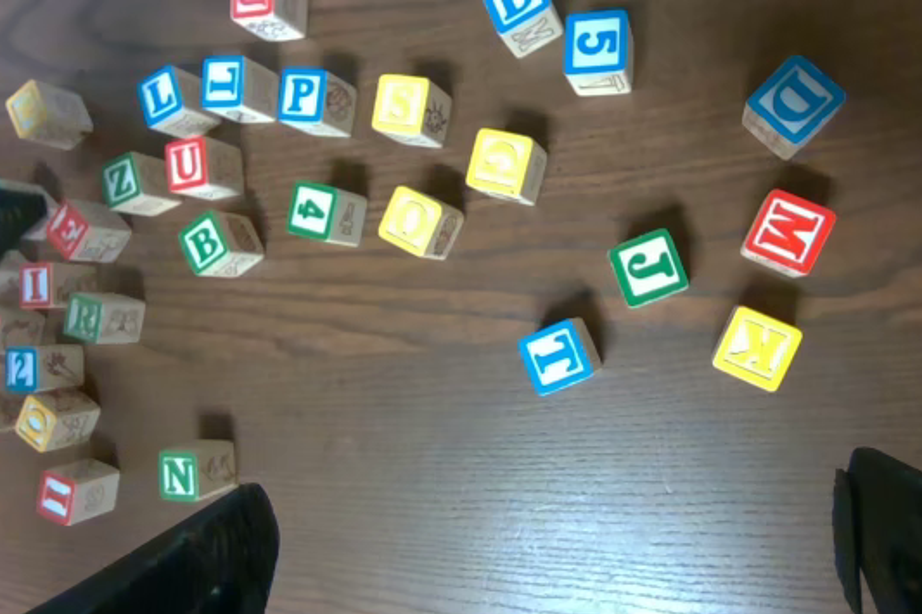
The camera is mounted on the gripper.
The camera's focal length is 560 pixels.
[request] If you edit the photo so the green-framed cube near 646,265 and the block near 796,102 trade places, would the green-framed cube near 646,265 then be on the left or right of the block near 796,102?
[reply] right
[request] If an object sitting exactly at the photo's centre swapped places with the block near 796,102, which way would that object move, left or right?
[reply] right
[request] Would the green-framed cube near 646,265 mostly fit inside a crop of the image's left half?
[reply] no
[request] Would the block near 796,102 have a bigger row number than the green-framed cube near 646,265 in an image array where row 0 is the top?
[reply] no
